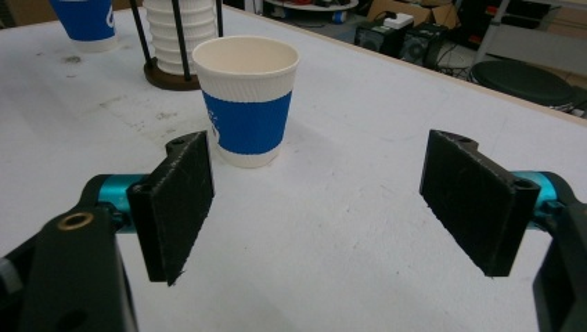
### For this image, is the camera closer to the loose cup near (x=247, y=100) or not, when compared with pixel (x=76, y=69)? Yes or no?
yes

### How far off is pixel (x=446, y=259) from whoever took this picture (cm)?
I'd estimate 20.5 cm.

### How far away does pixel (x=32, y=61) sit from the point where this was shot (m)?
Its depth is about 0.396 m.

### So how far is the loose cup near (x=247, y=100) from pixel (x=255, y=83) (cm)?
~1.5 cm

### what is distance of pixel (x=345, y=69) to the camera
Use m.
Pixel (x=345, y=69) sits about 0.434 m away.

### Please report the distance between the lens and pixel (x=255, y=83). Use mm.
About 207 mm.

